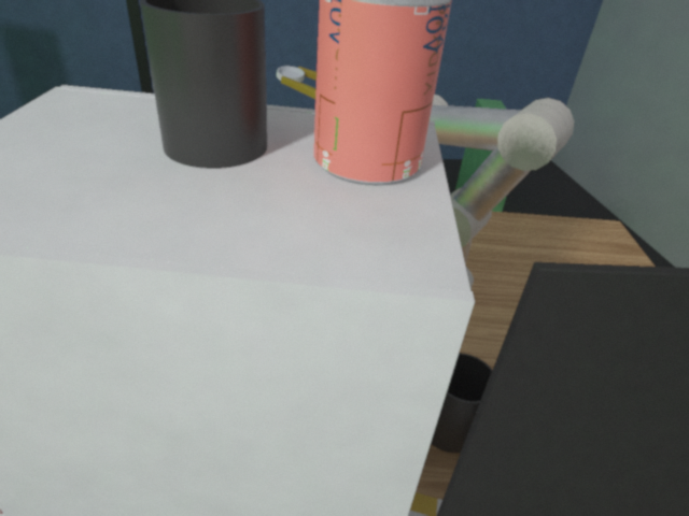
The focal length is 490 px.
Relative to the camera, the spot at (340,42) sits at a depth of 26.8 centimetres.
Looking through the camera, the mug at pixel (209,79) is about 28.4 centimetres away.
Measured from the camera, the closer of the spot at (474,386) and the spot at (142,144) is the spot at (142,144).
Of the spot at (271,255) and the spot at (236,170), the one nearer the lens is the spot at (271,255).
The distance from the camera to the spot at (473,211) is 82.7 centimetres.
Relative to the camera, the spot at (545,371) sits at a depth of 33.2 centimetres.
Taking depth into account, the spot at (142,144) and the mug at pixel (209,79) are 8.5 centimetres apart.
